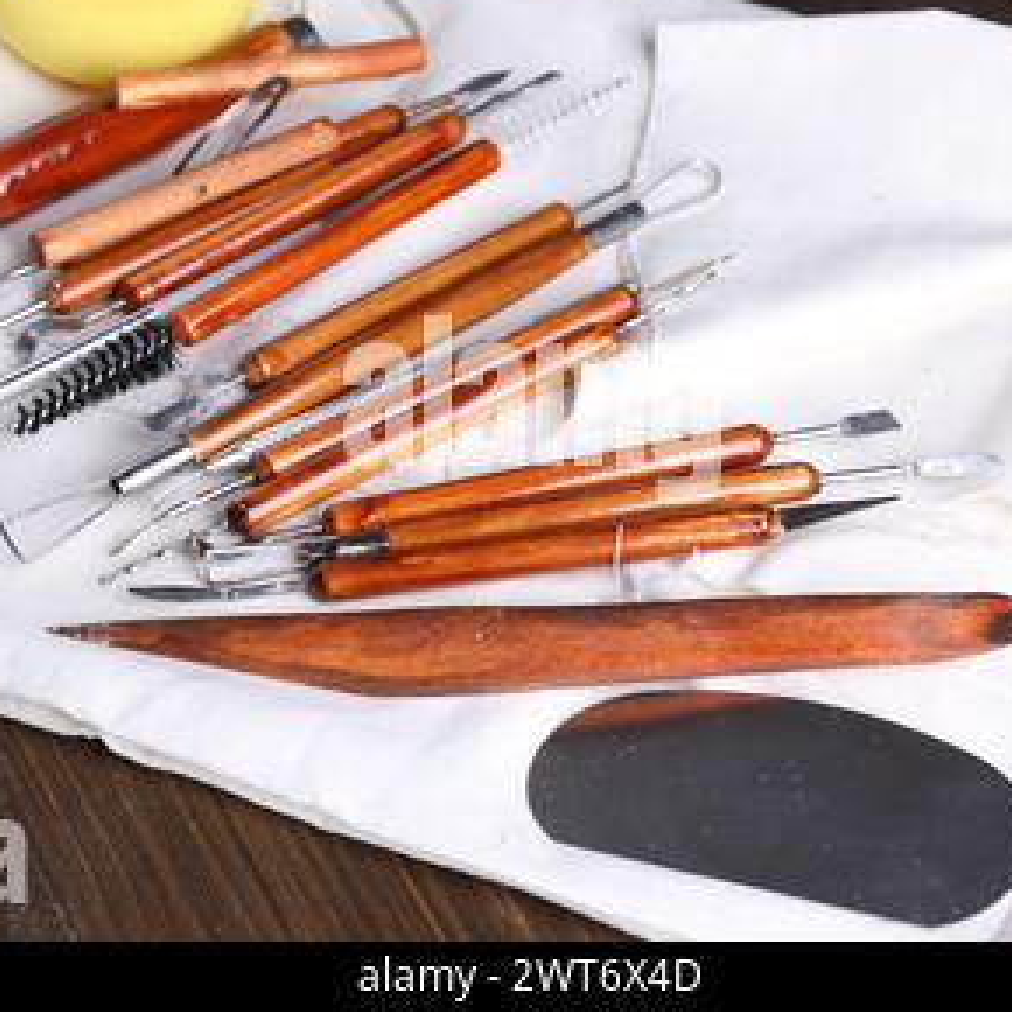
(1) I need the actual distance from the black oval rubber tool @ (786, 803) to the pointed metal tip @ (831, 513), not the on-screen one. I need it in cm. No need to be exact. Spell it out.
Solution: Seven centimetres
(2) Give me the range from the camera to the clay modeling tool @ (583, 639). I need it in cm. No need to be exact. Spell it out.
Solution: Seventy-four centimetres
